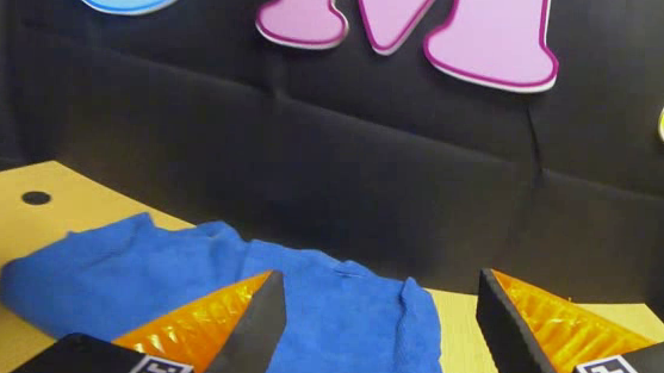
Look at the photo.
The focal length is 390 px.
How far is the garment @ (342, 354) to the point at (613, 199) in cm? Digits only.
34.8
How far off is the garment @ (342, 354) from whoever took this picture in cm? Digits only.
28.6
What's the 3D distance the point at (451, 347) to the point at (329, 328) in cm? Digits only.
12.1
